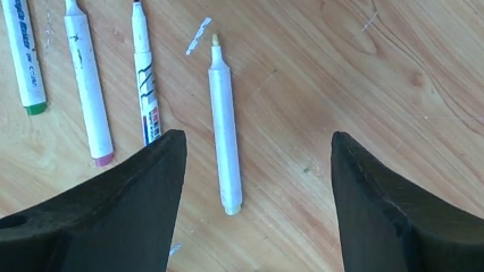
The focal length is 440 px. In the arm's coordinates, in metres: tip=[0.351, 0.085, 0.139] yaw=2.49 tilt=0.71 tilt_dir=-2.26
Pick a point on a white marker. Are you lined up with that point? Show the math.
White marker: at (219, 76)
Going straight down, the gripper lands at: (259, 85)
Error right in the picture: about -0.023 m
Error up in the picture: about 0.007 m
Picture right, in the arm's axes = (cos(yaw), sin(yaw)) = (cos(2.49), sin(2.49)) = (-0.795, 0.606)
Picture up, in the arm's axes = (-sin(yaw), cos(yaw)) = (-0.606, -0.795)
Move = error right * picture right + error up * picture up = -0.023 * (-0.795, 0.606) + 0.007 * (-0.606, -0.795) = (0.014, -0.020) m
Goal = tip + move = (0.351, 0.085) + (0.014, -0.020) = (0.365, 0.065) m
Distance to move = sqrt(0.014^2 + (-0.020)^2) = 0.024 m
Lined up (within 0.02 m)? 0.024 >= 0.02, so no
